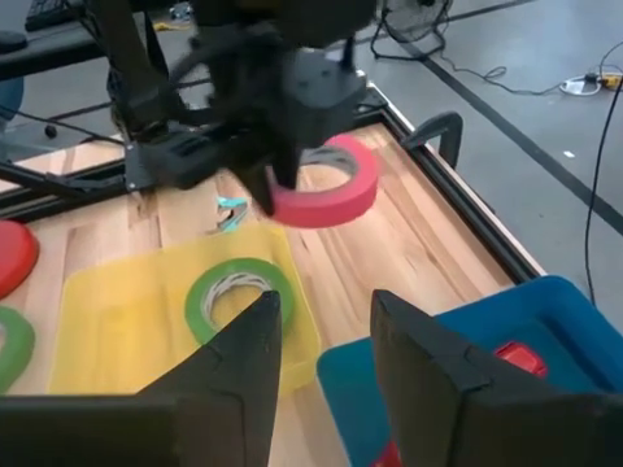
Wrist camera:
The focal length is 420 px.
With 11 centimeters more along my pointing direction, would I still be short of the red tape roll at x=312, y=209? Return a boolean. True
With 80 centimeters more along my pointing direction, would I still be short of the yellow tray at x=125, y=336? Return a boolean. False
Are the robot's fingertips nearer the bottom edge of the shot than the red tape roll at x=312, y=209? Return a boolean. True
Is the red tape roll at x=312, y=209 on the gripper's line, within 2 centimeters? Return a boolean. False
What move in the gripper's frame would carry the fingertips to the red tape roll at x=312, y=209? Right: 0.008 meters, then down: 0.046 meters, then forward: 0.241 meters
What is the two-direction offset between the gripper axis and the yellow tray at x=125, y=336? Left: 0.203 meters, then down: 0.225 meters
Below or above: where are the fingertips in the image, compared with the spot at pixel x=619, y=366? Above
